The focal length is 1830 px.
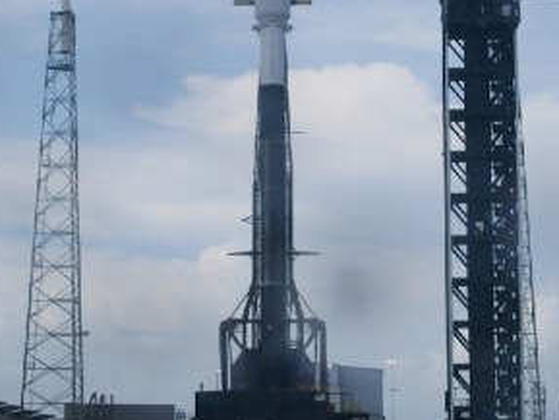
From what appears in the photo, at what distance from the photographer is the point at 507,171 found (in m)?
79.9

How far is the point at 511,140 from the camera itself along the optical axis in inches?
3146

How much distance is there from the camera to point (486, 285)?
261 feet

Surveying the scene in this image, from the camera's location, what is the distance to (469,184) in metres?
79.9

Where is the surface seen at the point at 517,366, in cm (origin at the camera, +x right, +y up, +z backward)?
(1036, -681, -8042)

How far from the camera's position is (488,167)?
79772 mm

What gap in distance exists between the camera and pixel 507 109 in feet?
262

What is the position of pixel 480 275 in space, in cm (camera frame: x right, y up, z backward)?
(873, -284, -7988)

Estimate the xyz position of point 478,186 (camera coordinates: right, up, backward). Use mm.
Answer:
(8654, 1016, -79747)

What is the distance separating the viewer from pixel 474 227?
79.8 meters

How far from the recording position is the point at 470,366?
80.4 meters

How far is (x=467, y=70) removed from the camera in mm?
79856
